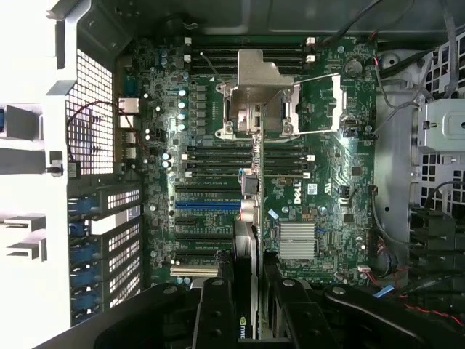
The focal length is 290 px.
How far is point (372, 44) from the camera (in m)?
0.341
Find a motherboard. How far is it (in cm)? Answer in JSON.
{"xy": [270, 152], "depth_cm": 34.8}
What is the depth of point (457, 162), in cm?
29.9
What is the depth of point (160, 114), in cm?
35.1
